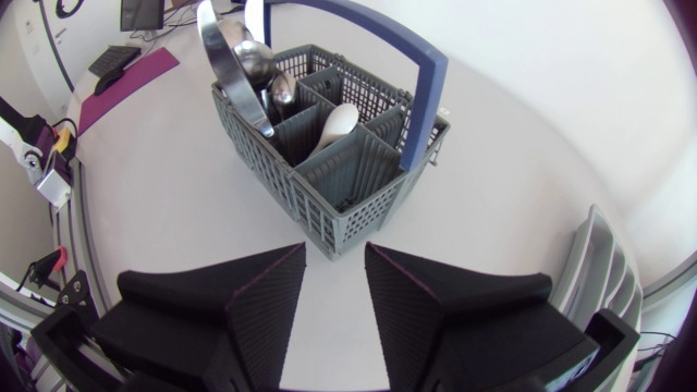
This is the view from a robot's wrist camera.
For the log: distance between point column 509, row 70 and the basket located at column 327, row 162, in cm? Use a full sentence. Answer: The real-world distance between point column 509, row 70 and the basket located at column 327, row 162 is approximately 59.5 centimeters.
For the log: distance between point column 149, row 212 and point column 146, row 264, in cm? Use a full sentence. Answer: The real-world distance between point column 149, row 212 and point column 146, row 264 is approximately 7.5 centimeters.
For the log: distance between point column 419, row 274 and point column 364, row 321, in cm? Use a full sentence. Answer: The real-world distance between point column 419, row 274 and point column 364, row 321 is approximately 20.0 centimeters.
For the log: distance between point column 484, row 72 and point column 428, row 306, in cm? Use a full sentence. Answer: The real-world distance between point column 484, row 72 and point column 428, row 306 is approximately 70.4 centimeters.
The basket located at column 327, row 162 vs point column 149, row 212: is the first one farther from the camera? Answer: Nope.
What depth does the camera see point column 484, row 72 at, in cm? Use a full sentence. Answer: From the lens, point column 484, row 72 is about 54.2 centimeters away.
